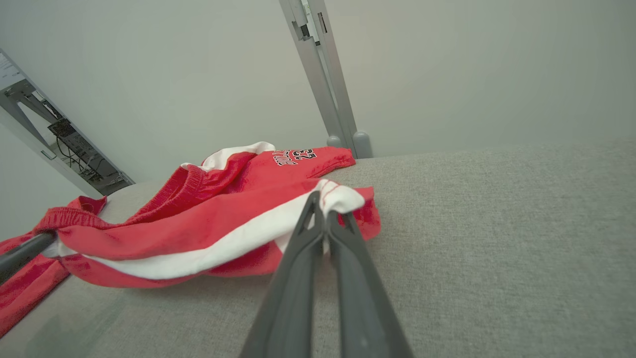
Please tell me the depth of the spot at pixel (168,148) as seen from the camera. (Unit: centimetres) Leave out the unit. 77.4
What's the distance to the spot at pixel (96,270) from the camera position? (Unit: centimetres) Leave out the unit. 20.0
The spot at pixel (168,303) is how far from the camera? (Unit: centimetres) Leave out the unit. 23.6
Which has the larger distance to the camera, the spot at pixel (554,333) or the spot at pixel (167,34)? spot at pixel (167,34)
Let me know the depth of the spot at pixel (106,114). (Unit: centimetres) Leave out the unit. 74.7
